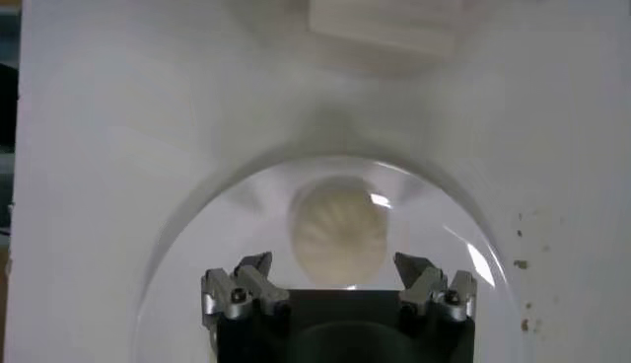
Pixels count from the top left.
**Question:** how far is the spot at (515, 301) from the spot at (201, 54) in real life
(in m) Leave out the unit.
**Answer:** 0.371

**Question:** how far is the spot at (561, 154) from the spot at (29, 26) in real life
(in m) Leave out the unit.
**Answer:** 0.513

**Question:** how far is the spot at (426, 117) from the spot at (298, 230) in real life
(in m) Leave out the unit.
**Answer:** 0.166

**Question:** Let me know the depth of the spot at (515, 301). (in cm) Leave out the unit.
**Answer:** 31.0

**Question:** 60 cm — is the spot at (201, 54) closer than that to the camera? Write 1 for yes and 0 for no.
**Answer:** 1

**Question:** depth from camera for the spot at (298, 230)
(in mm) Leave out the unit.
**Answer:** 262

